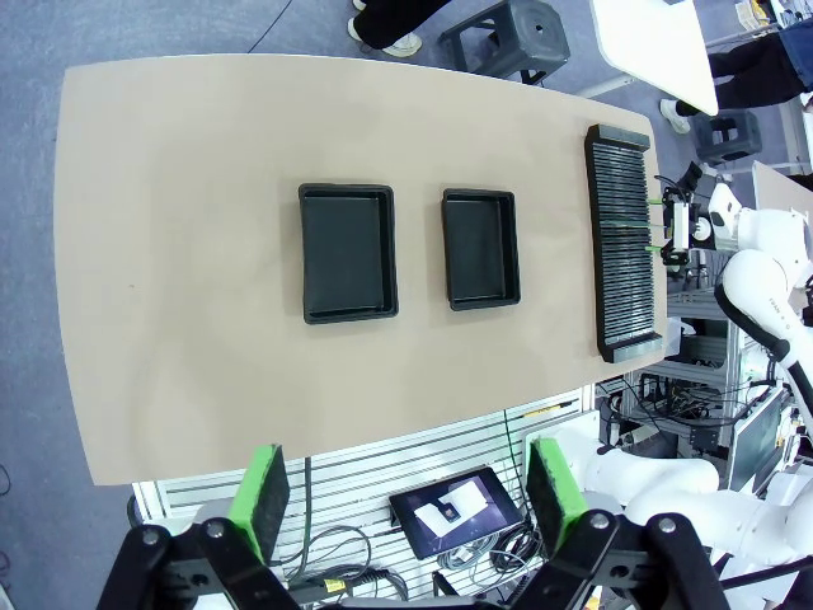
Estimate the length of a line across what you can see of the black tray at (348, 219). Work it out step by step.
Real span ≈ 12.8 cm
Opposite edges: (304, 254), (392, 251)
Span in pixels = √((392 − 304)² + (254 − 251)²) = 88 px
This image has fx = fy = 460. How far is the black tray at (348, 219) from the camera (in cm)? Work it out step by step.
Depth = focal length × real span ÷ span in pixels = 460 × 12.8 ÷ 88 = 66.9 cm
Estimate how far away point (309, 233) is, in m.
0.624
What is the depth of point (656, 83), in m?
0.963
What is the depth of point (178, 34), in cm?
121.4
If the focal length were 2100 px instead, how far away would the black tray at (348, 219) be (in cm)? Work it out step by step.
Depth = focal length × real span ÷ span in pixels = 2100 × 12.8 ÷ 88 = 305.5 cm
